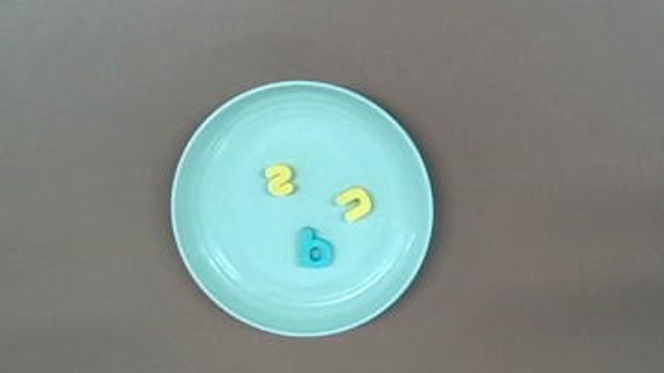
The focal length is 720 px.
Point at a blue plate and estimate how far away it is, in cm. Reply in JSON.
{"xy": [275, 252], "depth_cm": 56.5}
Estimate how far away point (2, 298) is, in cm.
58.5
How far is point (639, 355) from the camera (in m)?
0.59
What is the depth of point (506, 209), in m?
0.56
